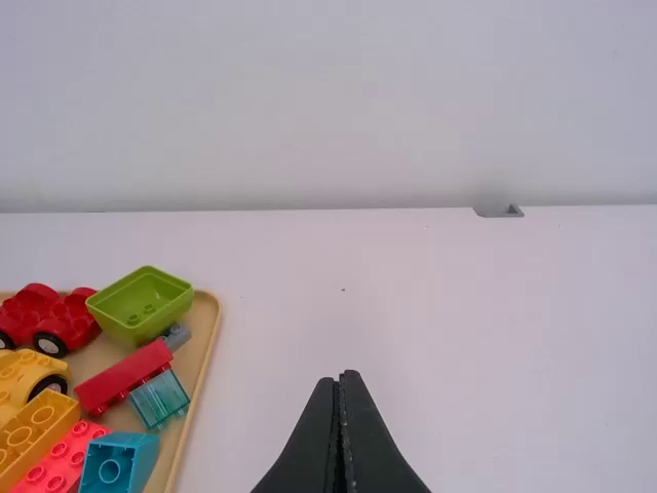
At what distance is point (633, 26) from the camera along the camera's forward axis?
1.560 feet

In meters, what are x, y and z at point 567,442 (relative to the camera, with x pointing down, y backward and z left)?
(0.135, -0.278, -0.161)

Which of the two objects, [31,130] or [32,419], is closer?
[32,419]

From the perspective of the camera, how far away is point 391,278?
0.433 m

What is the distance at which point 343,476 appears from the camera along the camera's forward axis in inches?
2.61

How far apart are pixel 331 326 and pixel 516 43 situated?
405 millimetres

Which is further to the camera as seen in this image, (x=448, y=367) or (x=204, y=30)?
(x=204, y=30)

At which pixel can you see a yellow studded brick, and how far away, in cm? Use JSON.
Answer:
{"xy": [40, 437], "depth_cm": 24.7}

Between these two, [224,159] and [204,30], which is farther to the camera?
[224,159]

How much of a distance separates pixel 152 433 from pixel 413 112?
45.5cm

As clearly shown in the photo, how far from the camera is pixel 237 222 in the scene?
1.756 ft

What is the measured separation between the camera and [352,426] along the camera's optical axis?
0.067 meters

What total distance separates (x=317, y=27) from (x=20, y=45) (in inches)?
13.54

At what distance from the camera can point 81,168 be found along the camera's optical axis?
1.787ft

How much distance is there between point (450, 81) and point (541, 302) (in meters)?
0.291

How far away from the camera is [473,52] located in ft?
1.589

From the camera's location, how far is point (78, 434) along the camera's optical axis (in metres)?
0.257

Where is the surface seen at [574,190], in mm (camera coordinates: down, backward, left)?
(-90, -595, -354)
